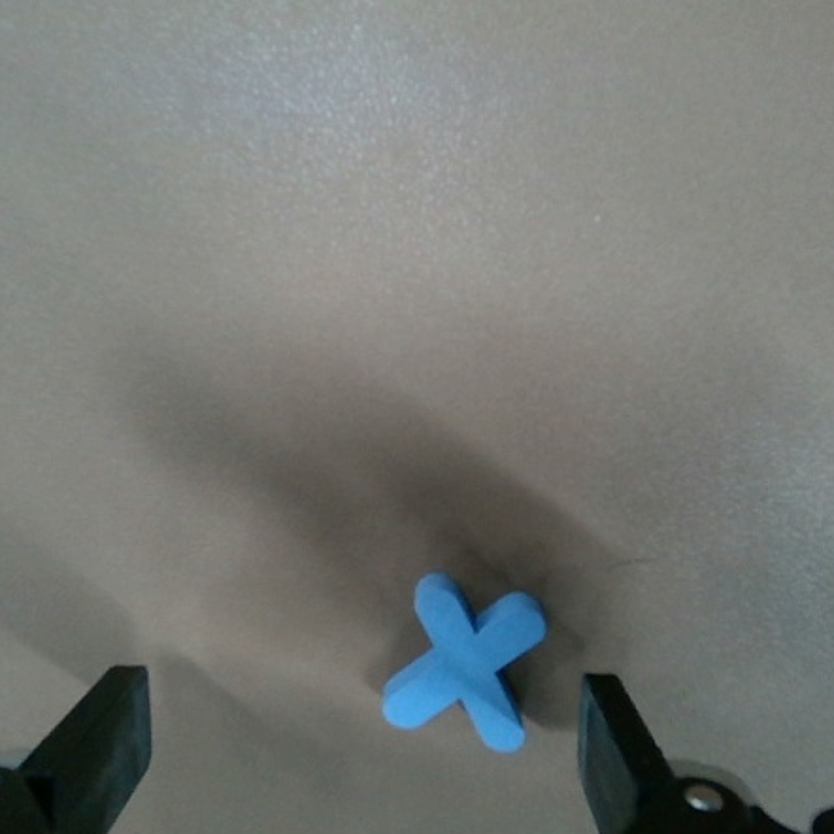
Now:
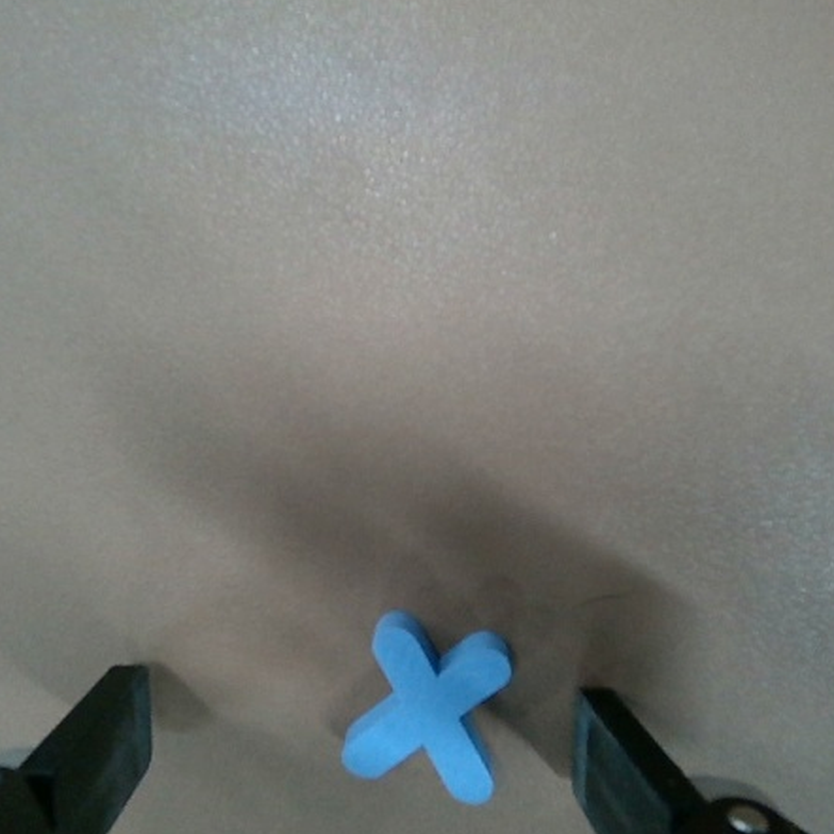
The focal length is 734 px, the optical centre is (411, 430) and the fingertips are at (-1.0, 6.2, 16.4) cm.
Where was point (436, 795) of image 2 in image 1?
[471, 744]
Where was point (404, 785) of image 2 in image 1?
[441, 735]
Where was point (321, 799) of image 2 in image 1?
[360, 748]
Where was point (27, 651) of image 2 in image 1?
[34, 624]
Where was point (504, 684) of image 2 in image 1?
[538, 641]
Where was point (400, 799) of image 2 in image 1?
[437, 748]
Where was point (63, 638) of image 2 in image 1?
[73, 612]
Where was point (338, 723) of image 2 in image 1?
[378, 678]
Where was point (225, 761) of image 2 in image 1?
[265, 715]
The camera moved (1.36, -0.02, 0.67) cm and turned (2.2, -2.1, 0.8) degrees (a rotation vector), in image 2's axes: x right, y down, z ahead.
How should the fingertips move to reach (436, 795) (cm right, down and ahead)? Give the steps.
Same point in image 1: (471, 744)
Lens distortion: small
Without the rotation = (471, 744) rotated by (-2.2, 2.1, -0.8) degrees = (504, 778)
Disparity in x = 504 - 436 = 68 px
Pixels from centre = 504 - 411 = 93 px
Depth = (focal length · move right - pixels from centre · move ahead) / disparity = (734 · 1.36 - 93 · 0.67) / 68 = (998.24 - 62.31) / 68 = 935.93 / 68 = 13.8 cm
Right of the camera = (x - centre x) · depth / focal length = (436 - 411) · 13.8 / 734 = 0.5 cm
Down from the camera = (y - centre y) · depth / focal length = (795 - 430) · 13.8 / 734 = 6.9 cm
From the fingertips = (right, down, depth) - fingertips = (0.5, 6.9, 13.8) - (-1.0, 6.2, 16.4) = (1.5, 0.7, -2.6) cm
If I closed now, would that point be between the fingertips? maybe
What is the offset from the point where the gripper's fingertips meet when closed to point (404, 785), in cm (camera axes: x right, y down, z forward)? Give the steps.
Same point in image 1: (441, 735)
Lens distortion: small
Without the rotation = (441, 735) rotated by (-2.2, 2.1, -0.8) degrees = (473, 769)
Disparity in x = 473 - 404 = 69 px
Pixels from centre = 473 - 411 = 62 px
Depth = (focal length · move right - pixels from centre · move ahead) / disparity = (734 · 1.36 - 62 · 0.67) / 69 = (998.24 - 41.54) / 69 = 956.7 / 69 = 13.9 cm
Right of the camera = (x - centre x) · depth / focal length = (404 - 411) · 13.9 / 734 = -0.1 cm
Down from the camera = (y - centre y) · depth / focal length = (785 - 430) · 13.9 / 734 = 6.7 cm
From the fingertips = (right, down, depth) - fingertips = (-0.1, 6.7, 13.9) - (-1.0, 6.2, 16.4) = (0.9, 0.5, -2.5) cm
If I closed now, would that point be between the fingertips? maybe
